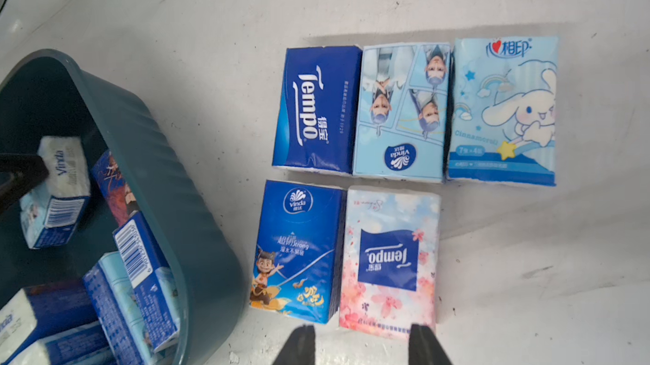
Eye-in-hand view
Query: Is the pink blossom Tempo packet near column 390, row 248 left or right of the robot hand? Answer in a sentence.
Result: Relative to the gripper, the pink blossom Tempo packet near column 390, row 248 is on the right.
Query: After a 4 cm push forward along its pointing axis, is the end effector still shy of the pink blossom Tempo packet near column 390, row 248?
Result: yes
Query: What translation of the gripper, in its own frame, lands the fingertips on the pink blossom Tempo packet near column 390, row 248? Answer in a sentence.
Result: You'd move 1.5 cm to the right, 2.6 cm down and 7.1 cm forward.
